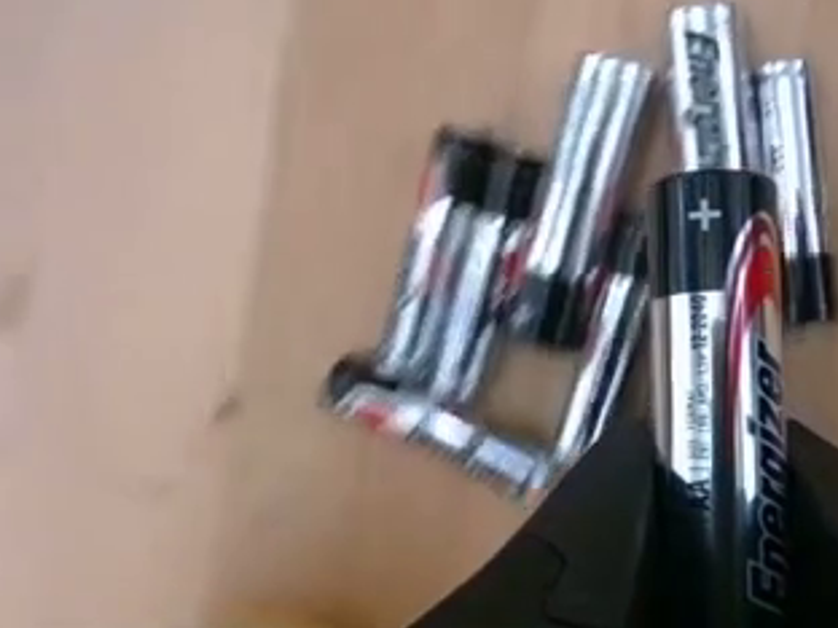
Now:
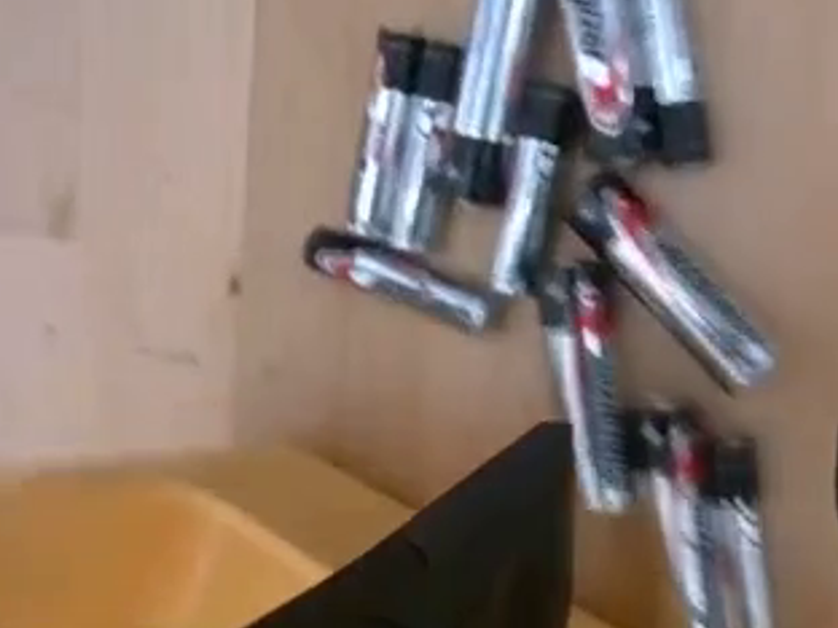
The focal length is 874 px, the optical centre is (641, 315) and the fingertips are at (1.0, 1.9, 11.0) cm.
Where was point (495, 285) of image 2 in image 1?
[558, 449]
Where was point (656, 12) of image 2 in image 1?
[786, 143]
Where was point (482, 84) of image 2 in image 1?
[566, 209]
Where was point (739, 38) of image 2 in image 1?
out of view
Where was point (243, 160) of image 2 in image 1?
[253, 266]
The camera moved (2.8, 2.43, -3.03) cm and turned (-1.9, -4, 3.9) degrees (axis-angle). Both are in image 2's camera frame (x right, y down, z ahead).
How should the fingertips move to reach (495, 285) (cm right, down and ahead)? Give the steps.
Same point in image 1: (558, 449)
Lens distortion: small
Corrected for the turn = (558, 449) rotated by (1.9, 4, -3.9) degrees = (628, 422)
Parallax in y = 422 - 285 = 137 px
Pixels from centre = 422 - 315 = 107 px
Depth = (focal length * move down - pixels from centre * move ahead) / parallax = (874 * 2.43 - 107 * (-3.03)) / 137 = (2123.82 - (-324.21)) / 137 = 2448.03 / 137 = 17.9 cm
Right of the camera = (x - centre x) * depth / focal length = (495 - 641) * 17.9 / 874 = -3.0 cm
Down from the camera = (y - centre y) * depth / focal length = (285 - 315) * 17.9 / 874 = -0.6 cm
Offset = (right, down, depth) - fingertips = (-3.0, -0.6, 17.9) - (1.0, 1.9, 11.0) = (-4.0, -2.5, 6.9) cm
Is that point where the fingertips would close? no
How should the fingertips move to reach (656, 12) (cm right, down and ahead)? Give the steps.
Same point in image 1: (786, 143)
Lens distortion: small
Corrected for the turn = (786, 143) rotated by (1.9, 4, -3.9) degrees = (837, 98)
Parallax in x = 837 - 656 = 181 px
Pixels from centre = 837 - 641 = 196 px
Depth = (focal length * move right - pixels from centre * move ahead) / parallax = (874 * 2.8 - 196 * (-3.03)) / 181 = (2447.2 - (-593.88)) / 181 = 3041.08 / 181 = 16.8 cm
Right of the camera = (x - centre x) * depth / focal length = (656 - 641) * 16.8 / 874 = 0.3 cm
Down from the camera = (y - centre y) * depth / focal length = (12 - 315) * 16.8 / 874 = -5.8 cm
Offset = (right, down, depth) - fingertips = (0.3, -5.8, 16.8) - (1.0, 1.9, 11.0) = (-0.7, -7.7, 5.8) cm
Is that point where the fingertips would close? no
